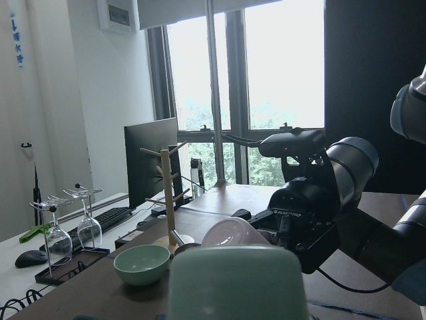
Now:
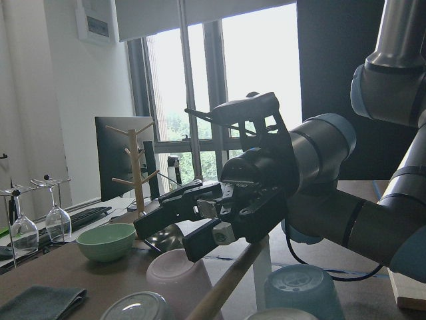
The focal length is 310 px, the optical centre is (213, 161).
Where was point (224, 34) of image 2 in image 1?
[247, 23]
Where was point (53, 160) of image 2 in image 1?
[76, 151]
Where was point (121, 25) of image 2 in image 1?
[142, 13]
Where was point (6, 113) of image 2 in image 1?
[30, 104]
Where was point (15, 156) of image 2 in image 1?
[39, 146]
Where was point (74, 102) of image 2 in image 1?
[96, 93]
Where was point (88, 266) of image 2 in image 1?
[125, 290]
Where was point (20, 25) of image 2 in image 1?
[42, 15]
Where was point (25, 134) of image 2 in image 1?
[48, 124]
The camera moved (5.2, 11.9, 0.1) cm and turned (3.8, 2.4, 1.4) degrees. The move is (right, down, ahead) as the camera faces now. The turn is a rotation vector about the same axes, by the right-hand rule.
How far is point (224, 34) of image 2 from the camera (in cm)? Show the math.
In image 1: (247, 23)
Lens distortion: small
With the camera's turn undone = (247, 23) rotated by (-3.8, -2.4, -1.4) degrees = (230, 47)
Shift in y = 47 - 34 = 13 px
Pixels from centre = 47 - 161 = -114 px
Depth = (focal length · move down - pixels from centre · move ahead) / shift = (310 · 11.9 - (-114) · 0.1) / 13 = (3689 - (-11.4)) / 13 = 3700.4 / 13 = 284.6 cm
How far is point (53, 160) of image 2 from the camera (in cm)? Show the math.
In image 1: (76, 151)
Lens distortion: small
With the camera's turn undone = (76, 151) rotated by (-3.8, -2.4, -1.4) degrees = (60, 175)
Shift in y = 175 - 160 = 15 px
Pixels from centre = 175 - 161 = 14 px
Depth = (focal length · move down - pixels from centre · move ahead) / shift = (310 · 11.9 - 14 · 0.1) / 15 = (3689 - 1.4) / 15 = 3687.6 / 15 = 245.8 cm
